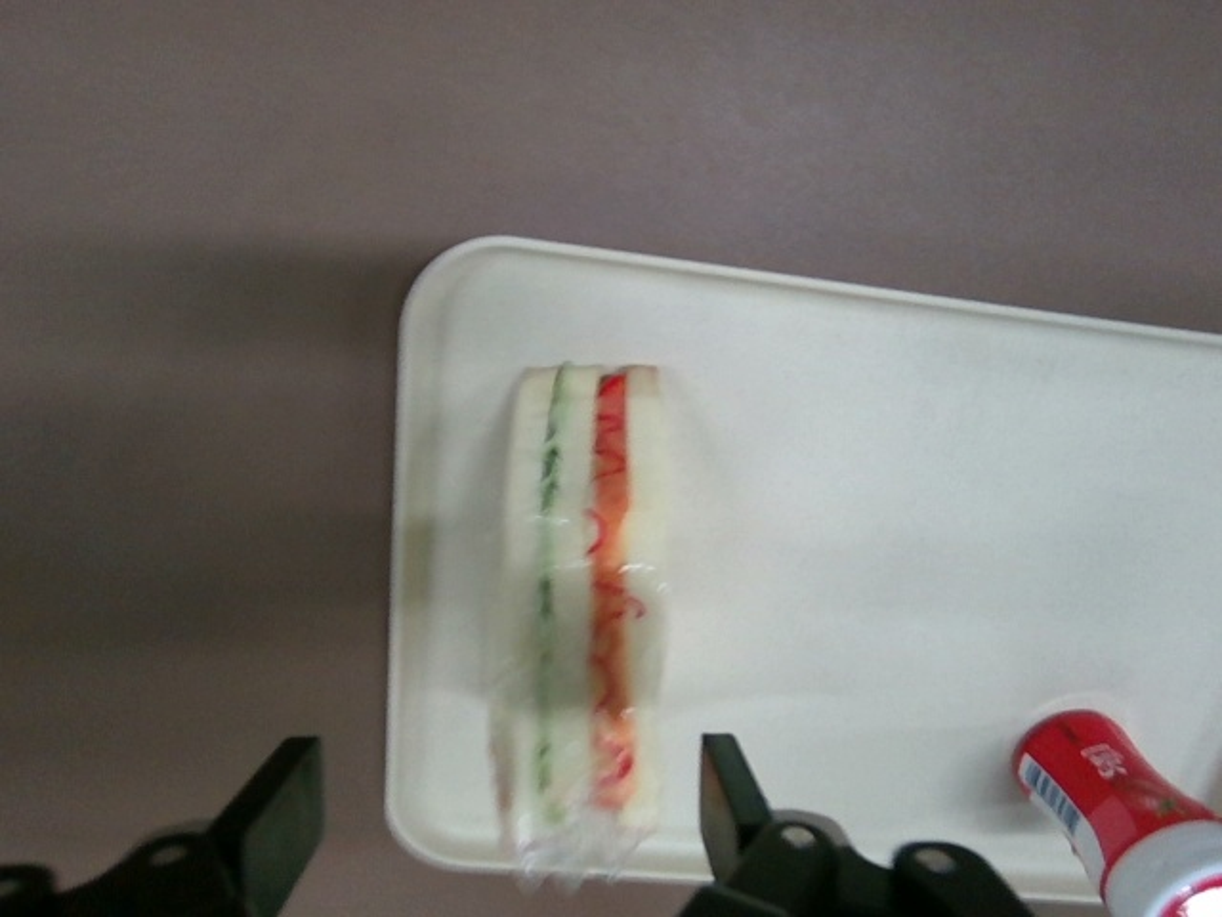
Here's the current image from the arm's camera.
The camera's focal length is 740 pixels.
Query: Which of the red-capped bottle and the sandwich is the camera farther from? Answer in JSON.
Result: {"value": "red-capped bottle"}
Query: The sandwich width? I need it in mm. Answer in JSON.
Result: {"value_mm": 49}
Query: Give me a length estimate for the sandwich. I need it in mm. Answer in JSON.
Result: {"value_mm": 148}
